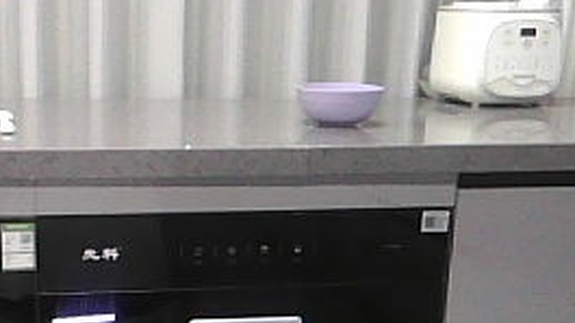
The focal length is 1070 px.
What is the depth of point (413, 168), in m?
1.457
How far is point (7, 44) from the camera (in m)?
1.967
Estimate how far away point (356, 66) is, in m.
2.046
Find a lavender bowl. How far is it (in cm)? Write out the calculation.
Location: (341, 102)
Endpoints: (300, 105), (378, 105)
Span in pixels = 378 − 300 = 78 px
Real span ≈ 11.5 cm
Distance from the camera = focal length × real span / span in pixels = 1070 × 11.5 / 78 = 157.8 cm
